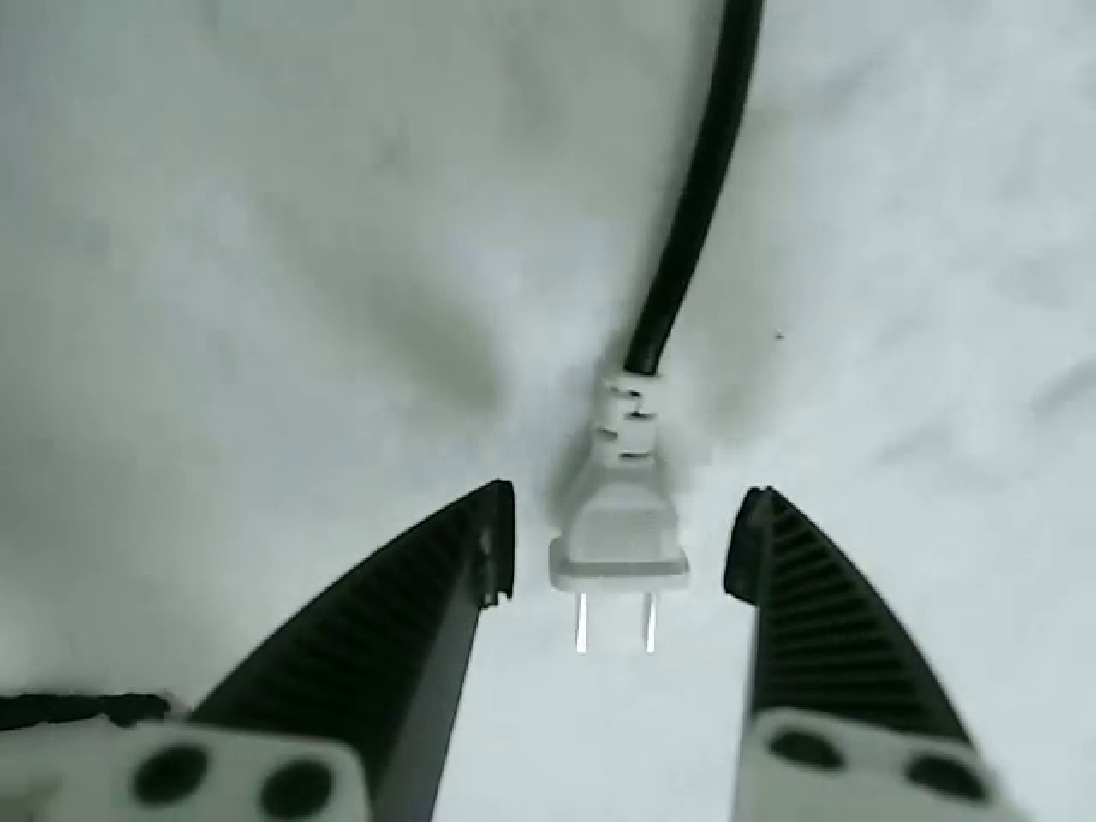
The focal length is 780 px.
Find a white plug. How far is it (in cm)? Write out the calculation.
Position in the image: (619, 543)
Opposite edges: (565, 512), (675, 512)
Span in pixels = 675 - 565 = 110 px
Physical span ~ 2.0 cm
Distance = focal length * physical span / span in pixels = 780 * 2.0 / 110 = 14.2 cm
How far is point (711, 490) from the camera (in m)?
0.15
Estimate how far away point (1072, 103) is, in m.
0.11
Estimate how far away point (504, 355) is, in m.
0.13
